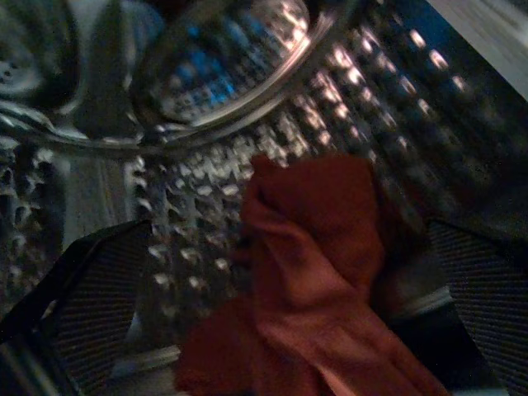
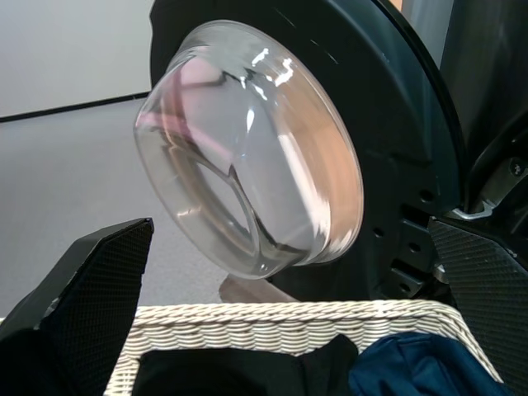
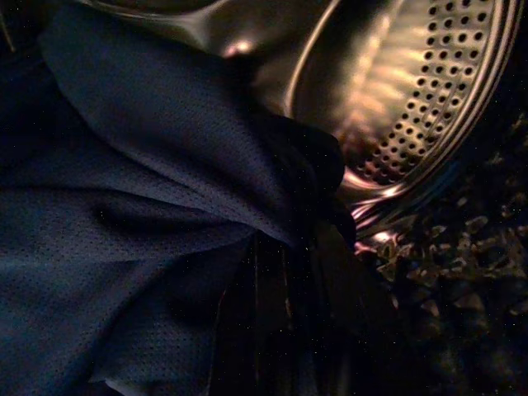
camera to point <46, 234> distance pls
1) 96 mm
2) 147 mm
1

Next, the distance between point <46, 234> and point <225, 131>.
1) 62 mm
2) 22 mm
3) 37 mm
1

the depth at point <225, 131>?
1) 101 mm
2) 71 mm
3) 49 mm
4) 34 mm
1

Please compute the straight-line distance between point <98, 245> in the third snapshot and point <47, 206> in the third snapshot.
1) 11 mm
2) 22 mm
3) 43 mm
2

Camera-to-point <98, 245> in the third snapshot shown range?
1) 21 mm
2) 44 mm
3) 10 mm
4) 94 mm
4

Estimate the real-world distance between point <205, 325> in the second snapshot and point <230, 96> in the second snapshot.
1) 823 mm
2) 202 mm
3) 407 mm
2

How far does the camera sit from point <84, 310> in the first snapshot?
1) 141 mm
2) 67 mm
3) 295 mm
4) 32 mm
2

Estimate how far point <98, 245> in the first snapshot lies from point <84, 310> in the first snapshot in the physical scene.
16 mm

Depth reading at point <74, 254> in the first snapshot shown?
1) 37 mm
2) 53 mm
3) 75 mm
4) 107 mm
3

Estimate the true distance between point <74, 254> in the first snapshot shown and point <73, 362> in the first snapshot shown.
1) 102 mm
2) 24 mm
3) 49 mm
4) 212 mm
2

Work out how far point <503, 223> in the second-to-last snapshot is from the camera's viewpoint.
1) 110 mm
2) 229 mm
2

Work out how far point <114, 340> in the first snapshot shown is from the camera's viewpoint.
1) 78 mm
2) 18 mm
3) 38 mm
1

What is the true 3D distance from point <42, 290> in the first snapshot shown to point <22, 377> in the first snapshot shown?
15 mm

